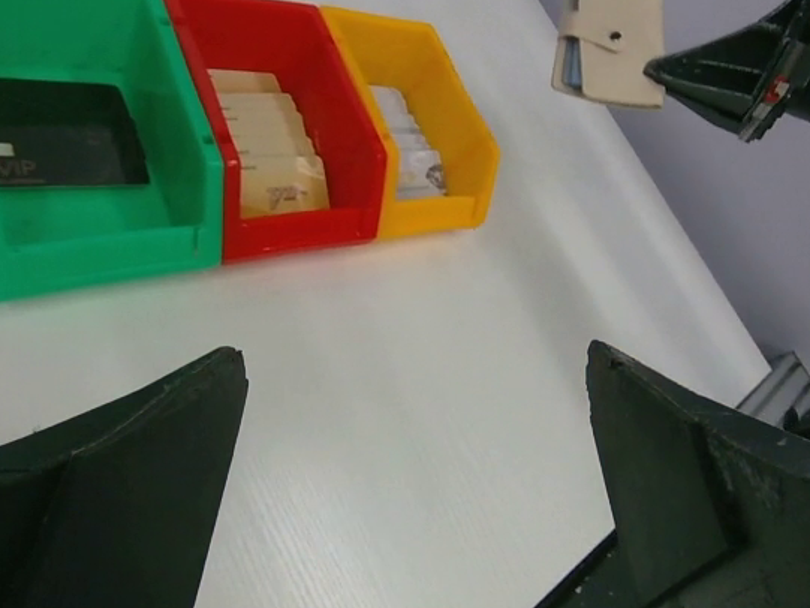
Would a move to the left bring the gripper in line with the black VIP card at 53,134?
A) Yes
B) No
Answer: A) Yes
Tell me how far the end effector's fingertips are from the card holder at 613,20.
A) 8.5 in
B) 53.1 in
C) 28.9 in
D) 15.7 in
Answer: D) 15.7 in
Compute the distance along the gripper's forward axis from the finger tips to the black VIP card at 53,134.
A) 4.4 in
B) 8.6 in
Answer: B) 8.6 in
